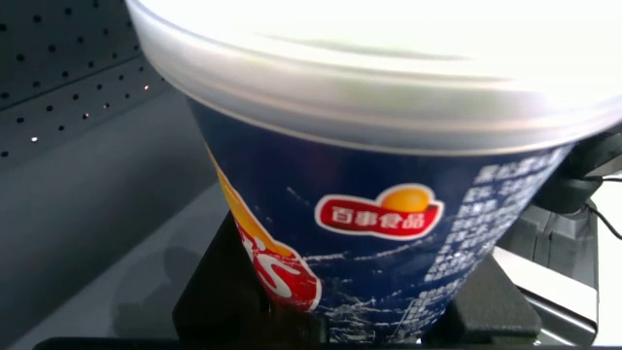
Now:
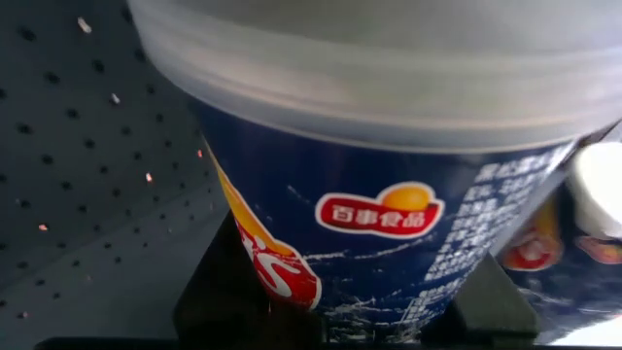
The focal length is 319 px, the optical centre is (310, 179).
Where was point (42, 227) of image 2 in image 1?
out of view
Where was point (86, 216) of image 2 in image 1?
out of view
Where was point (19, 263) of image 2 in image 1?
out of view
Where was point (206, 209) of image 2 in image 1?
[99, 106]
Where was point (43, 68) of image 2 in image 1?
out of view
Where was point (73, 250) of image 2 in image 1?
out of view
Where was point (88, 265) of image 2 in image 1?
out of view
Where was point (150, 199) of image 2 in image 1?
[29, 84]
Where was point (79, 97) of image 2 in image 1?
out of view
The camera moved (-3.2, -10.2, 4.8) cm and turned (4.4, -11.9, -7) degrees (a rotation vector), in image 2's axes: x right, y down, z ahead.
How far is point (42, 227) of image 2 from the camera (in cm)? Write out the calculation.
Same point in image 1: out of view, so can't triangulate
Depth ≈ 22.5 cm
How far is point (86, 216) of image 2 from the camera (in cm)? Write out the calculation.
Same point in image 1: out of view, so can't triangulate
Depth ≈ 24.2 cm
